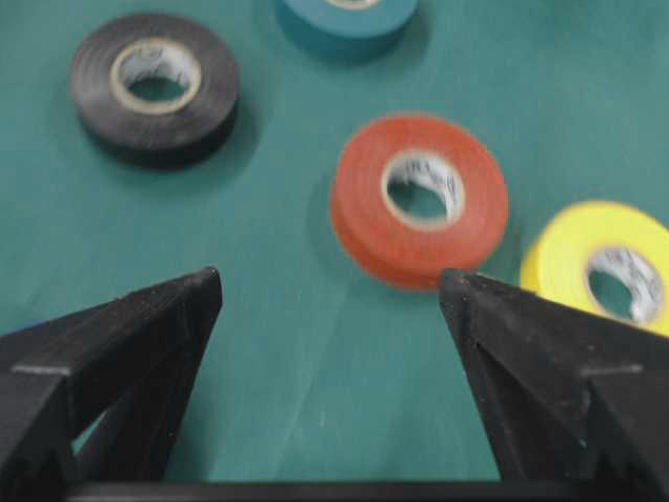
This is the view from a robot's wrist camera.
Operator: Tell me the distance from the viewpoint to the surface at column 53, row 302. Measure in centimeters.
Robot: It's roughly 25.7 cm from the lens.
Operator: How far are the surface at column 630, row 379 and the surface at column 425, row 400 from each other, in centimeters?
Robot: I'd say 18.4 cm.
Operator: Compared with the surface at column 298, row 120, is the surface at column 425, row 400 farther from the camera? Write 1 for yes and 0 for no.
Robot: 0
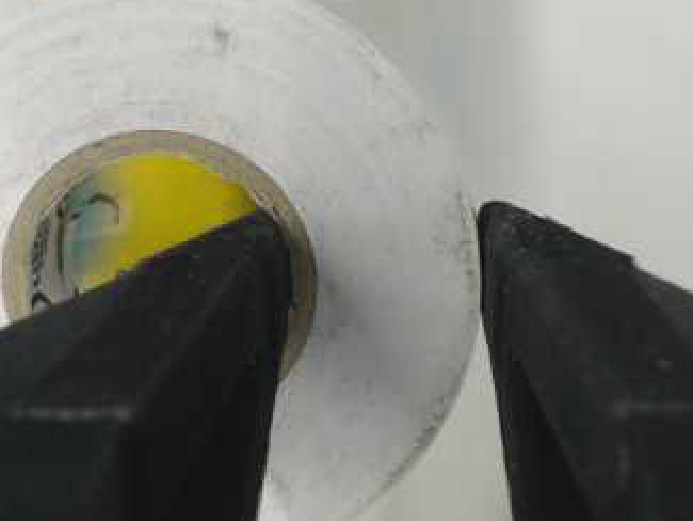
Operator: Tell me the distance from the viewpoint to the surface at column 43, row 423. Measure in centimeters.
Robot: It's roughly 8.9 cm from the lens.
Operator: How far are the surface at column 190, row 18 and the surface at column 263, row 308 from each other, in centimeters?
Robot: I'd say 3.9 cm.
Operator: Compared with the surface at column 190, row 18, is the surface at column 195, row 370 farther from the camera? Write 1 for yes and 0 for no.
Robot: 0
